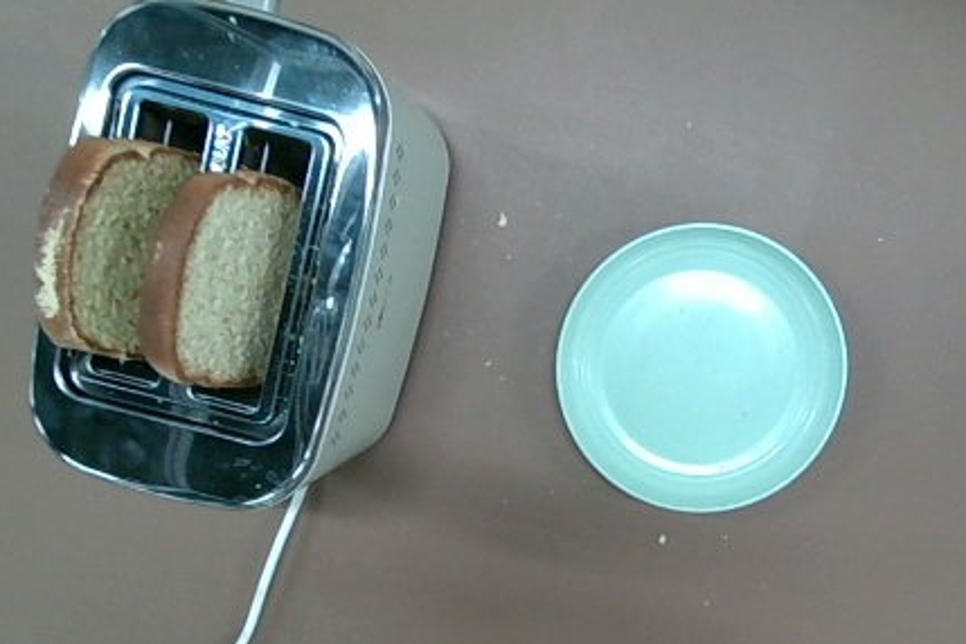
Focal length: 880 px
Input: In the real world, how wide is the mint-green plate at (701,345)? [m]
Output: 0.199 meters
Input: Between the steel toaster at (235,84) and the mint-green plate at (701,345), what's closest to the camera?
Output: The steel toaster
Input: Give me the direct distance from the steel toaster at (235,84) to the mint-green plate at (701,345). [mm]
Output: 331 millimeters
